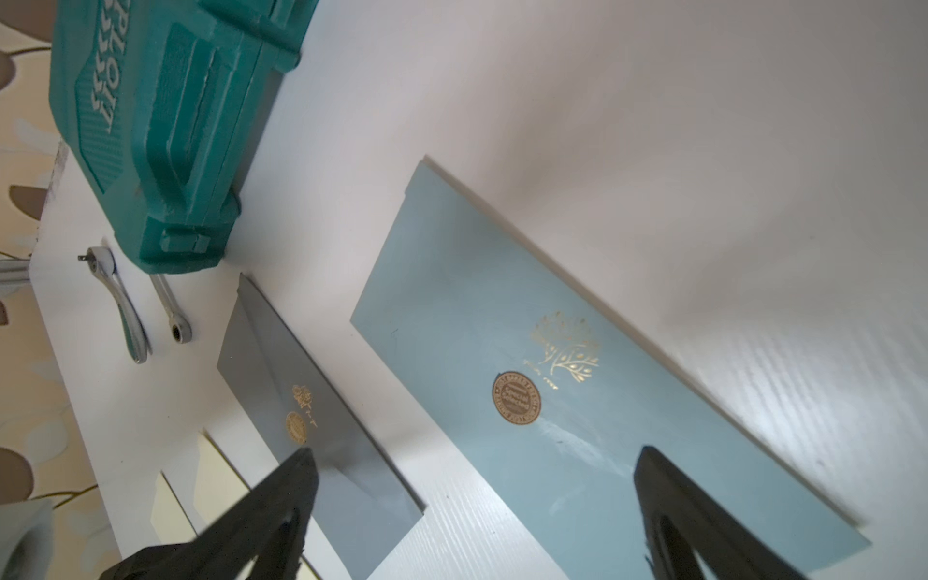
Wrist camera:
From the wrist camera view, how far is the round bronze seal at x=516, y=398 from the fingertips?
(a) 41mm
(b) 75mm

(b)

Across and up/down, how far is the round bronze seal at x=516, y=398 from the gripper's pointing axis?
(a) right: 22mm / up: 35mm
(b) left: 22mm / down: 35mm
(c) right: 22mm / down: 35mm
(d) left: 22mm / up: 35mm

(c)

